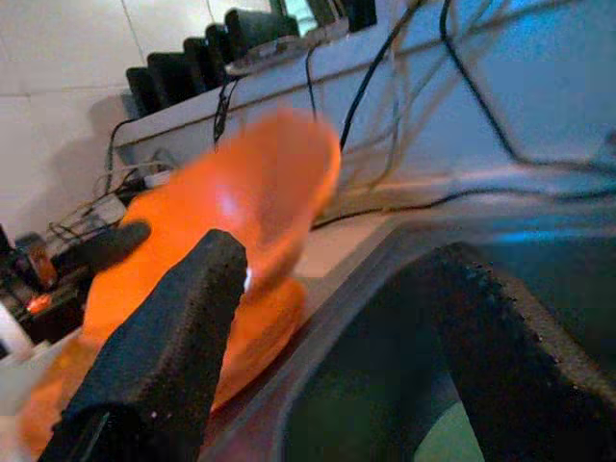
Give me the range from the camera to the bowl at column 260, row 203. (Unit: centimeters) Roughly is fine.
31 centimeters
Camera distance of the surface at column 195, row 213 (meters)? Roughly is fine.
0.32 meters
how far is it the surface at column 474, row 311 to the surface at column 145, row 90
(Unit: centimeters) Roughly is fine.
87 centimeters
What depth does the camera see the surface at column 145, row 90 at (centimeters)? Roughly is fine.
81 centimeters
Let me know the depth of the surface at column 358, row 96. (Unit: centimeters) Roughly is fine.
44 centimeters
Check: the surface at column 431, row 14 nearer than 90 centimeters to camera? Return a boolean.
true
